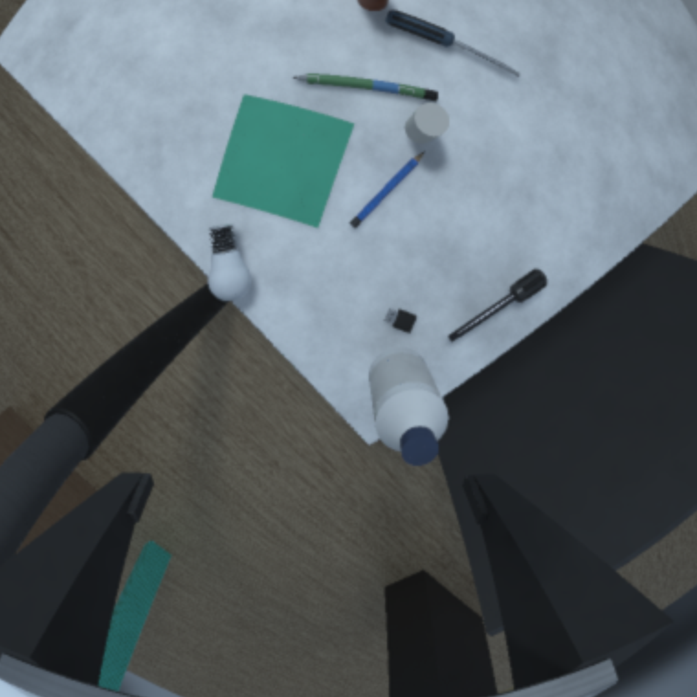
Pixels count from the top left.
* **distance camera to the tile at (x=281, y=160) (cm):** 33
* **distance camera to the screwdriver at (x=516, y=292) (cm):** 37
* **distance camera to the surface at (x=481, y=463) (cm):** 70
